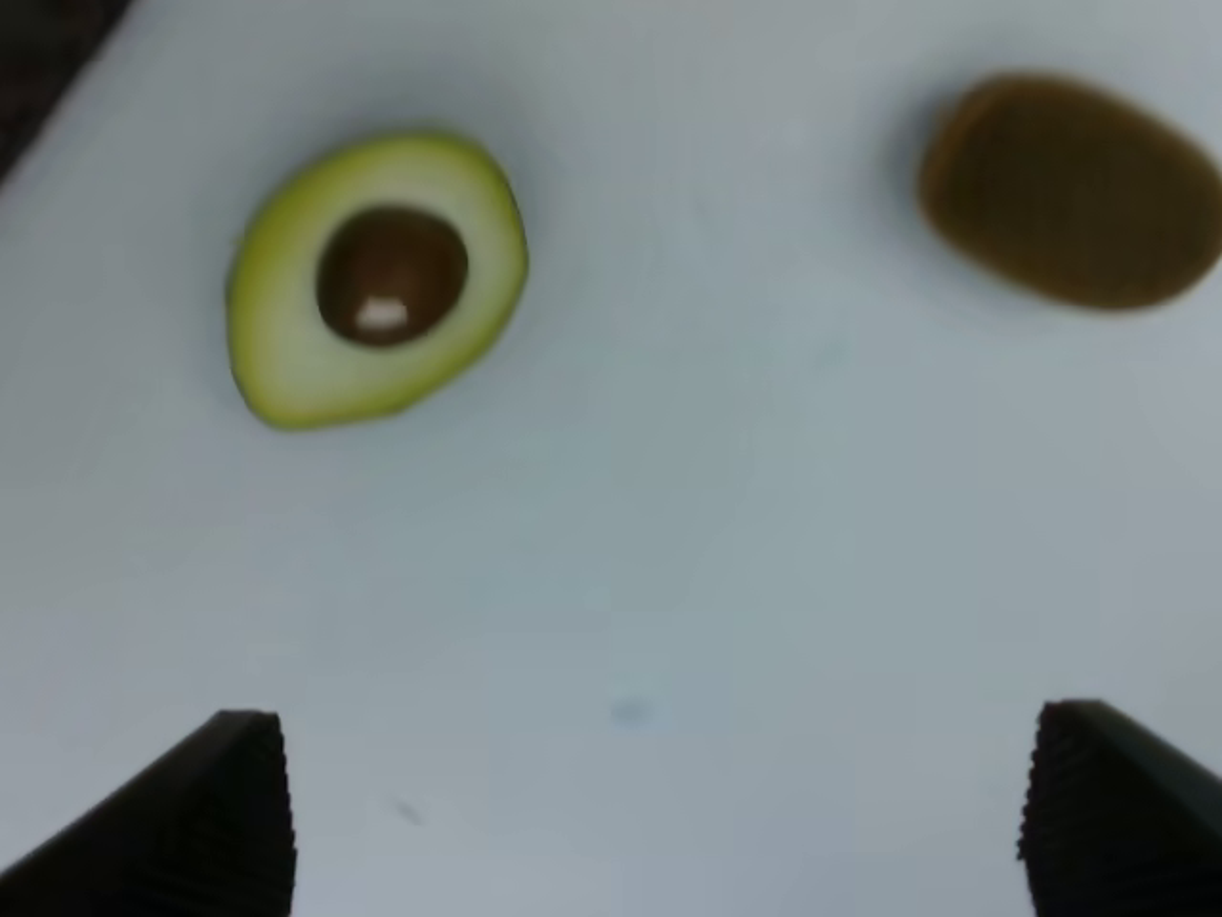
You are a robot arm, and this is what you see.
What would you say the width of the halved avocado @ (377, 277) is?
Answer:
2.9 inches
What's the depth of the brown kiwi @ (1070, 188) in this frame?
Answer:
11.7 inches
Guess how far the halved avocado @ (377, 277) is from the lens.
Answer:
10.8 inches
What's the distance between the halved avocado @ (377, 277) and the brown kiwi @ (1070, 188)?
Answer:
6.9 inches
